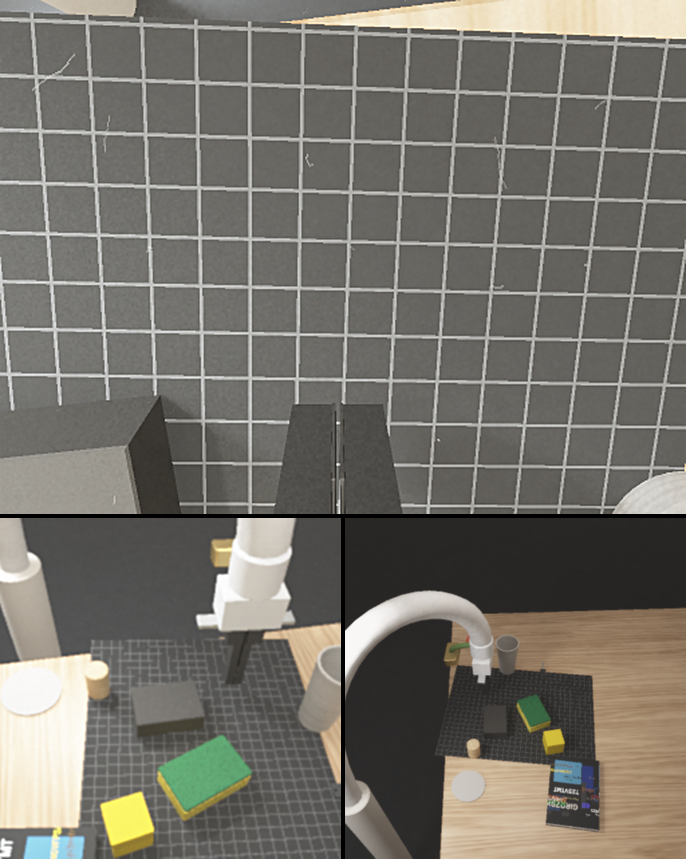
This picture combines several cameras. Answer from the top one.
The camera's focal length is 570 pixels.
[request] If I'm looking through this camera, how far away is point 581,366, in m?
[reply] It's 0.182 metres away.
[request] Report the depth value at point 661,121. Report lengths in m.
[reply] That's 0.167 metres.
[request] Which of point 184,480 and point 85,428 is at the front, depth-wise?
[reply] That's point 85,428.
[request] depth from camera for point 218,189
Report lengths in m.
[reply] Maybe 0.167 metres.
[request] Give the depth of point 367,107 relative to the camera. Report lengths in m.
[reply] 0.164 metres or so.
[request] the camera and point 301,279 more than 0.1 metres apart?
[reply] Yes
[request] what's the real distance point 661,121 to point 218,189
Report lengths in m.
[reply] Estimated: 0.132 metres.
